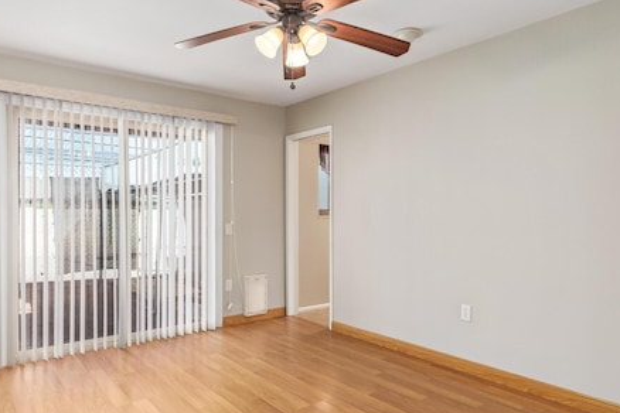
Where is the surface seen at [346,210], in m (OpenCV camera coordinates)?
(0.38, 0.04, 4.57)

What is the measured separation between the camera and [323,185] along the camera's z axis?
19.4 ft

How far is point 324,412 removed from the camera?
273 cm

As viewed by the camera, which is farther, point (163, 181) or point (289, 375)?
point (163, 181)

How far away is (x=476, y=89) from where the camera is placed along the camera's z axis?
133 inches

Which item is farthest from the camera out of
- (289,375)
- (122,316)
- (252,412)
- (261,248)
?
(261,248)

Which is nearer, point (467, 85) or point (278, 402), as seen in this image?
point (278, 402)

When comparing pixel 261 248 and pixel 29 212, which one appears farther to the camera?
pixel 261 248

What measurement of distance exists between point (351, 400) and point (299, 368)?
2.35ft

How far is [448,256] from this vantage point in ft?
11.7

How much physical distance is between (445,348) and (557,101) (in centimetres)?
205

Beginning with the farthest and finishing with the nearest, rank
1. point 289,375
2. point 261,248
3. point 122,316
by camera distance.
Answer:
point 261,248 > point 122,316 > point 289,375

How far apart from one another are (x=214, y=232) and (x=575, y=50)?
3.60 metres

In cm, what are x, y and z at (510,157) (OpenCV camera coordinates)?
(145, -35, 316)

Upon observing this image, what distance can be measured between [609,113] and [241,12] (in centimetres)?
236

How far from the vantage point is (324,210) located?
5.87 meters

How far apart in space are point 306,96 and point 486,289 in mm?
2845

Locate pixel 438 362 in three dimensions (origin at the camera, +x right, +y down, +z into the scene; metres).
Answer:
(1.05, 1.28, 3.60)

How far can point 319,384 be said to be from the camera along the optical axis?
10.5ft

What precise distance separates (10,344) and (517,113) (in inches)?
170

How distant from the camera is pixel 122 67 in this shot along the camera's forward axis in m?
3.95

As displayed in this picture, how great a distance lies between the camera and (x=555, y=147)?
2.90 m

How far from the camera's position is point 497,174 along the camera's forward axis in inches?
128
